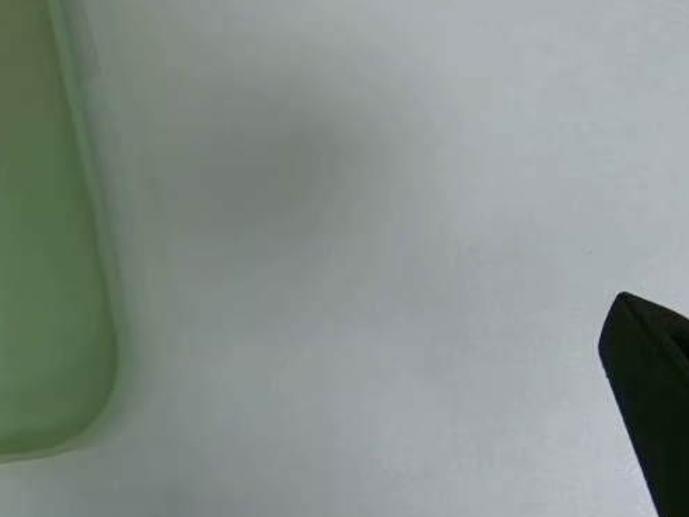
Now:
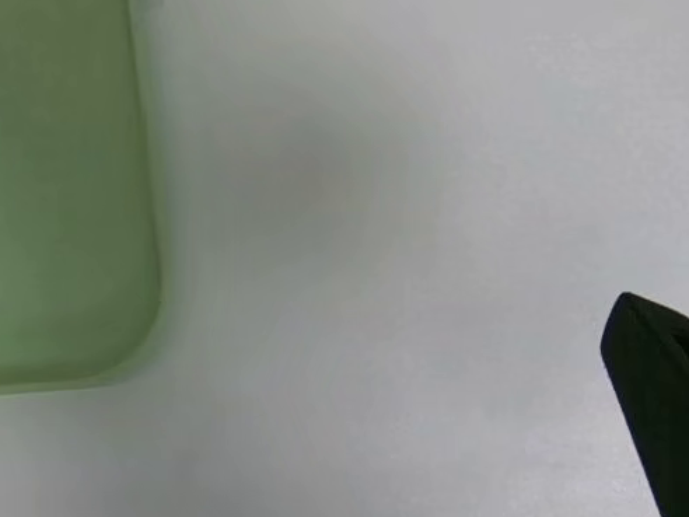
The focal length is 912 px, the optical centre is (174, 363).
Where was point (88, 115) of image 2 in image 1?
[32, 187]
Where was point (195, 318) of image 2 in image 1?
[153, 380]
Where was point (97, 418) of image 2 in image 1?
[64, 483]
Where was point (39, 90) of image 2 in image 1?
out of view
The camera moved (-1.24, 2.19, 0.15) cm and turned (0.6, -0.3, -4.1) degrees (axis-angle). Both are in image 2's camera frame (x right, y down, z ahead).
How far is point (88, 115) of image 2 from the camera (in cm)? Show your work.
Same point in image 1: (32, 187)
Lens distortion: small
Without the rotation = (32, 187) rotated by (-0.6, 0.3, 4.1) degrees = (50, 188)
Disparity in y = 188 - 115 = 73 px
Pixels from centre = 188 - 363 = -175 px
Depth = (focal length * move down - pixels from centre * move ahead) / disparity = (912 * 2.19 - (-175) * 0.15) / 73 = (1997.28 - (-26.25)) / 73 = 2023.53 / 73 = 27.7 cm
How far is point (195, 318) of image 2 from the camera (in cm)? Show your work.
Same point in image 1: (153, 380)
Lens distortion: small
Without the rotation = (153, 380) rotated by (-0.6, 0.3, 4.1) degrees = (156, 388)
Disparity in y = 388 - 318 = 70 px
Pixels from centre = 388 - 363 = 25 px
Depth = (focal length * move down - pixels from centre * move ahead) / disparity = (912 * 2.19 - 25 * 0.15) / 70 = (1997.28 - 3.75) / 70 = 1993.53 / 70 = 28.5 cm
